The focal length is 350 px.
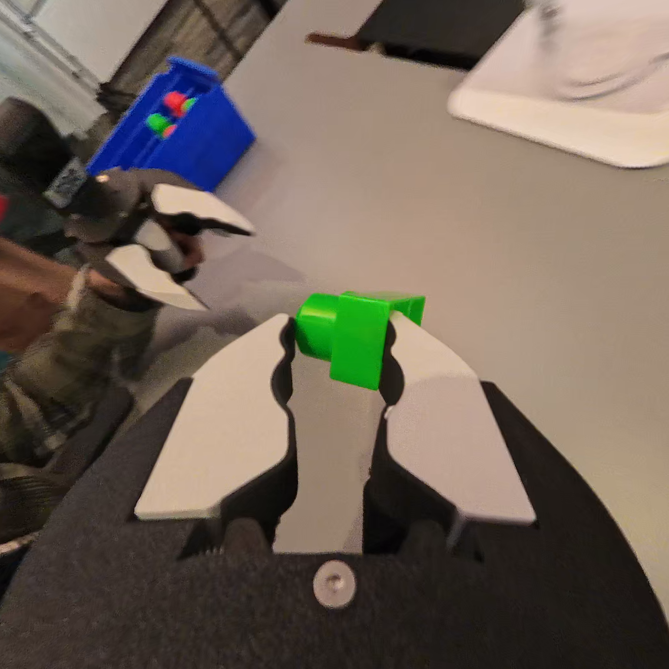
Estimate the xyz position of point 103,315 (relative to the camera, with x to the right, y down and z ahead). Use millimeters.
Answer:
(-268, -21, 409)

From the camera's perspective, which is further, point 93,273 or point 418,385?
point 93,273

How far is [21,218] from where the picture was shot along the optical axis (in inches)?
83.09

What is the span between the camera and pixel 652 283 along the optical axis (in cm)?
24.4

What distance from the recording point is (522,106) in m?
0.343

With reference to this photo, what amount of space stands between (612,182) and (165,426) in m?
0.359

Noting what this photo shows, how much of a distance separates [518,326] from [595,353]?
55 mm

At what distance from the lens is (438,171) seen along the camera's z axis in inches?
14.66

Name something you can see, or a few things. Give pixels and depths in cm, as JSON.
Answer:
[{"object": "green block", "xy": [354, 339], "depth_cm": 12.5}, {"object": "bin", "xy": [187, 137], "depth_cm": 51.7}, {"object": "grey desk", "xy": [508, 286], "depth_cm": 29.3}]

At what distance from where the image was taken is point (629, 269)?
0.254 metres

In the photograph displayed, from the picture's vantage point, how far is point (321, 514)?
30.5 cm

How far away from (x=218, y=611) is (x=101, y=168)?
0.804 meters

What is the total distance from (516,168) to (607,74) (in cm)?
9.7

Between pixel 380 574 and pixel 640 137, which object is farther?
pixel 640 137

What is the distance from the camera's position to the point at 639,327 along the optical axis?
0.239m

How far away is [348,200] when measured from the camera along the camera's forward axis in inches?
16.74

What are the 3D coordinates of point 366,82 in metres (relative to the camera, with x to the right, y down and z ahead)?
(0.043, -0.342, 0.487)

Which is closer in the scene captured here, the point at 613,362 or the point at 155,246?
the point at 613,362
